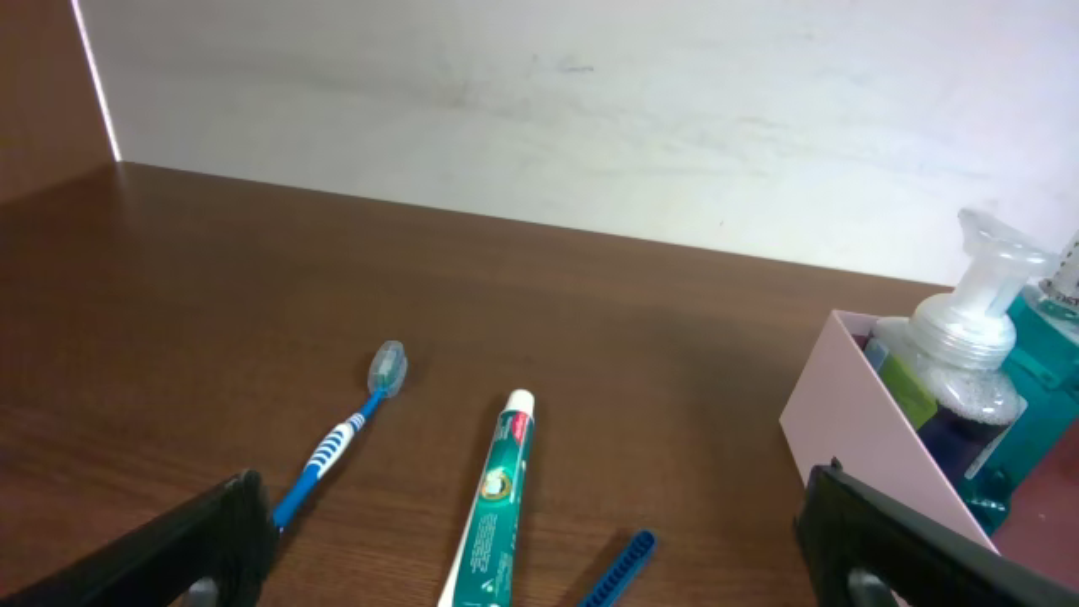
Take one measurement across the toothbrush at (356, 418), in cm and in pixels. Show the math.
Actual size ≈ 12.5 cm
Opposite edges: (287, 525), (402, 348)
Size in the image = √((402 − 287)² + (525 − 348)²) = 211 px
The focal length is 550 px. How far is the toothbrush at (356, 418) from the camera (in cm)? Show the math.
Distance from the camera = focal length × actual size / size in the image = 550 × 12.5 / 211 = 32.6 cm
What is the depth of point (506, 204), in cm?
62.1
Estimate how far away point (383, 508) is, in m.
0.283
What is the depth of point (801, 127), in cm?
54.6
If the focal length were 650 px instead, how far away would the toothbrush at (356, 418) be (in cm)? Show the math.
Distance from the camera = focal length × actual size / size in the image = 650 × 12.5 / 211 = 38.5 cm
